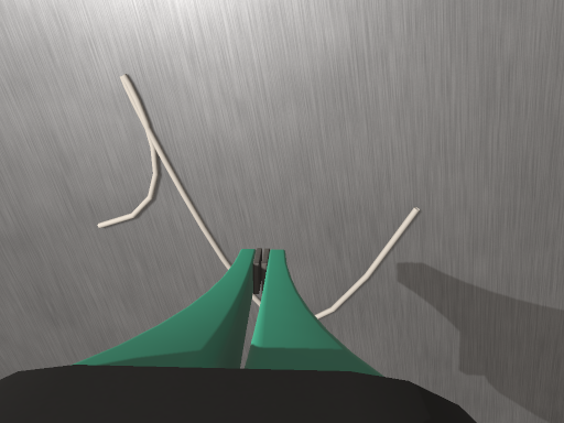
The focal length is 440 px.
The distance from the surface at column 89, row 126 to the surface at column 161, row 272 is 11.1 centimetres.
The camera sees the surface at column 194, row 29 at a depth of 23.9 centimetres.
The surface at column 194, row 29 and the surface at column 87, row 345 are 26.8 centimetres apart.
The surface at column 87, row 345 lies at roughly 36.5 centimetres from the camera.
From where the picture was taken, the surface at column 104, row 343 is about 36.1 centimetres away.
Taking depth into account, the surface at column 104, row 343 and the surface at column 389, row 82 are 29.5 centimetres apart.
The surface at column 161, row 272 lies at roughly 31.8 centimetres from the camera.
